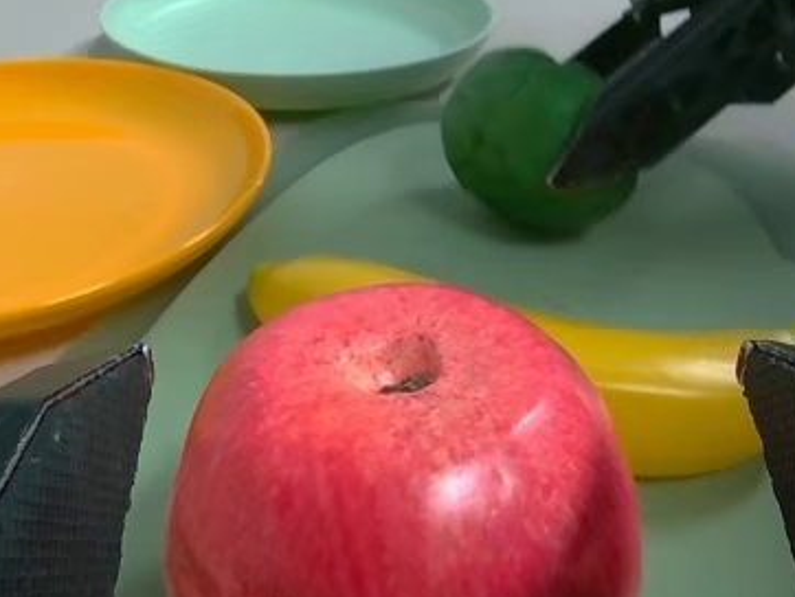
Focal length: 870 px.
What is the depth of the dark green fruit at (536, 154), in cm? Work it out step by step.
Actual span ~ 5.9 cm
Edges: (499, 53), (565, 232)
Span in pixels = sqrt((565 - 499)**2 + (232 - 53)**2) = 191 px
Depth = focal length * actual span / span in pixels = 870 * 5.9 / 191 = 26.9 cm
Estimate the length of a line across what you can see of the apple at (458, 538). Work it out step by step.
Actual span ~ 6.4 cm
Edges: (168, 538), (640, 538)
Span in pixels = 640 - 168 = 472 px
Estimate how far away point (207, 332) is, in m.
0.230
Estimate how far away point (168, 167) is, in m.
0.312
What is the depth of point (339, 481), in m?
0.104
